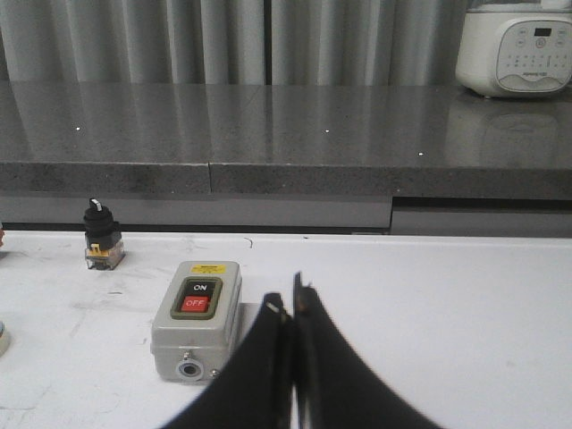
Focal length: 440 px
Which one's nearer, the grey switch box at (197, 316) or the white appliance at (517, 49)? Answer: grey switch box
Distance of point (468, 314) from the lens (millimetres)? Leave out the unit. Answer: 413
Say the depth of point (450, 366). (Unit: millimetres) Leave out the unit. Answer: 353
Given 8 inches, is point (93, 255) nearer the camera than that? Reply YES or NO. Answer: NO
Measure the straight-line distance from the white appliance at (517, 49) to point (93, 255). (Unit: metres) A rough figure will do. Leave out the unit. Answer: 0.76
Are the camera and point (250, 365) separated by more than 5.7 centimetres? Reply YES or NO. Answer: YES
